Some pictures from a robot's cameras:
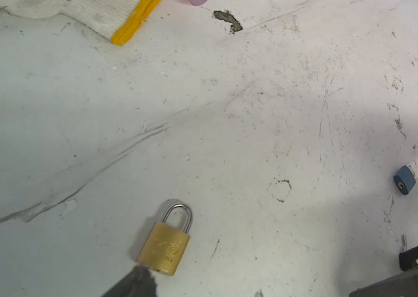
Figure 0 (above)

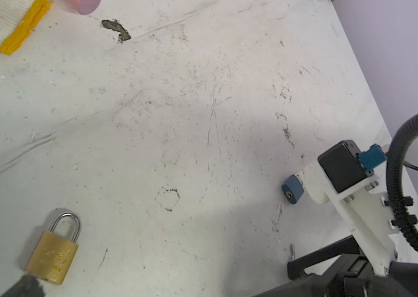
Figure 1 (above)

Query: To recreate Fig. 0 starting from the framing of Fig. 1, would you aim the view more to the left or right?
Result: Left
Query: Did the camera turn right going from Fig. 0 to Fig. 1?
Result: Yes
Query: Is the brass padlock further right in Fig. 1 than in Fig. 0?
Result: No
